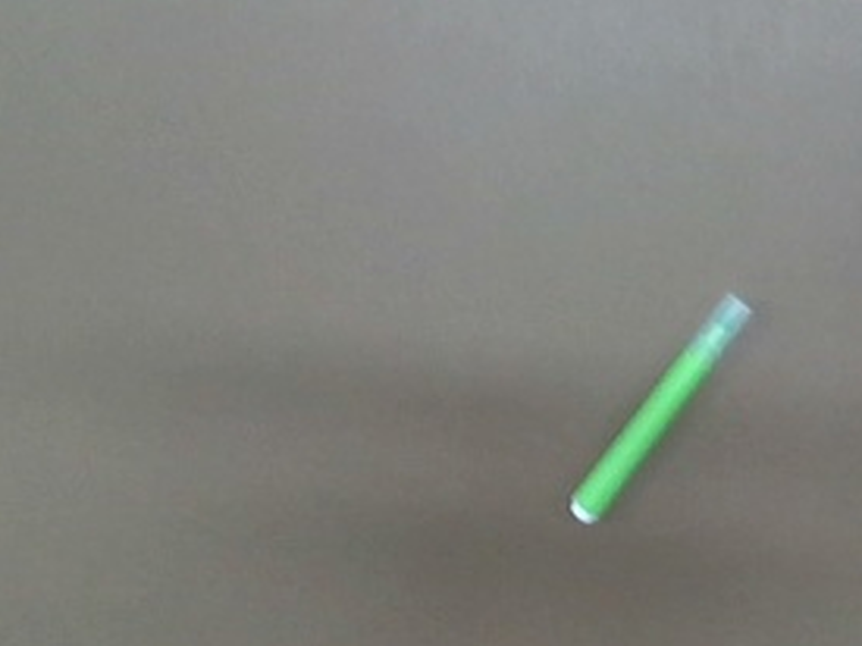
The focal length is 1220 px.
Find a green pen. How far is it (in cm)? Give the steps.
Location: (694, 365)
Edge pixels: (578, 518), (740, 303)
Size in the image = √((740 − 578)² + (518 − 303)²) = 269 px
Physical size ≈ 13.0 cm
Depth = focal length × physical size / size in the image = 1220 × 13.0 / 269 = 59.0 cm
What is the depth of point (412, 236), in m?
0.58
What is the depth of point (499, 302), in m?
0.59
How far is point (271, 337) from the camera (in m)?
0.59
